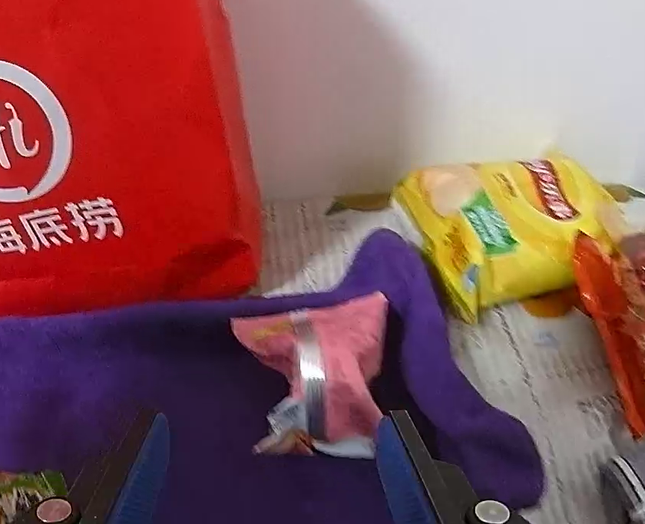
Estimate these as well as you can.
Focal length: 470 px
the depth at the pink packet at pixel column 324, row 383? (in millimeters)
200
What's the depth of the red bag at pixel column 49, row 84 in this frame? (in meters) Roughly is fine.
0.17
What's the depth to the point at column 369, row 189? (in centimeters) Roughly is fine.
39
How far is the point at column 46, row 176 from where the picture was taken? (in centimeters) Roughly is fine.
21
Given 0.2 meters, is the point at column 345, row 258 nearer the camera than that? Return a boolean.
False
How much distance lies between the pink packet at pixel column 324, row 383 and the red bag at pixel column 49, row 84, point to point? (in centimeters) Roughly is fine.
18
